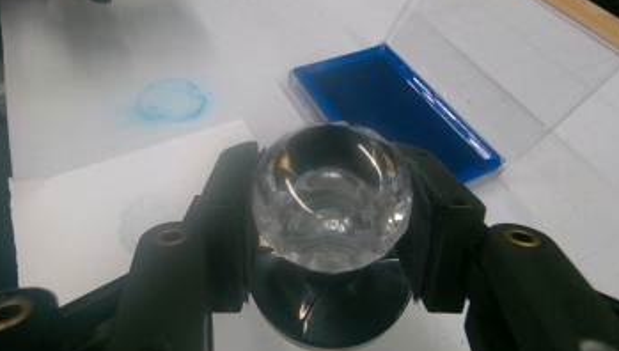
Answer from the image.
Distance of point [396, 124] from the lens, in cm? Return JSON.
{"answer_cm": 26.2}
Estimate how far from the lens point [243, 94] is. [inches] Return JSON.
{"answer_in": 11.1}
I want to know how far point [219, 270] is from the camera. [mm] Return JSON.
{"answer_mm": 78}
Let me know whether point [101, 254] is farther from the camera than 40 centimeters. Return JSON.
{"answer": false}
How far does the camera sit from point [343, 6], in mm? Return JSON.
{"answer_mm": 366}
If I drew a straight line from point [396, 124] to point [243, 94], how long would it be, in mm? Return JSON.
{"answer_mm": 112}
